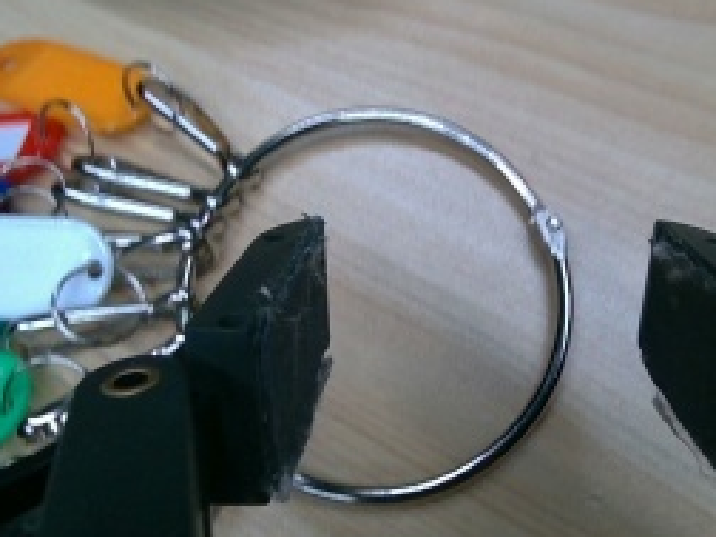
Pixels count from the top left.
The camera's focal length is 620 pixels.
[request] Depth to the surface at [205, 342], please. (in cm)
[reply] 7.1 centimetres
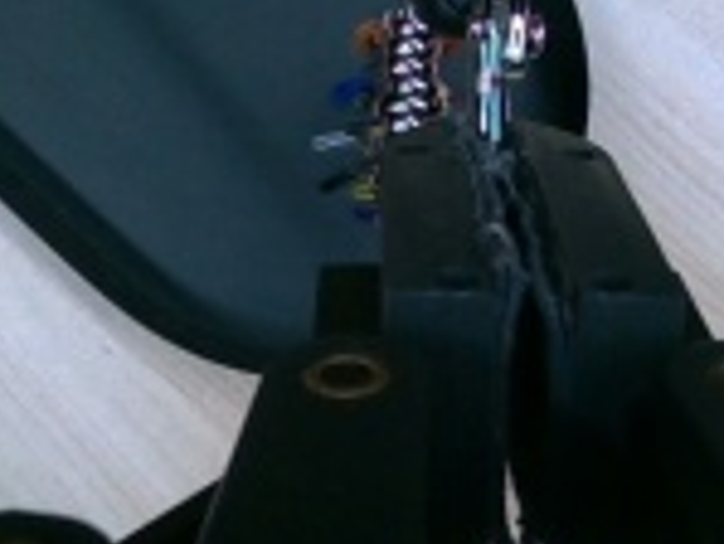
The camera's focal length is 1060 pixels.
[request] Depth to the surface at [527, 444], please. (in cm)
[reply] 8.9 centimetres
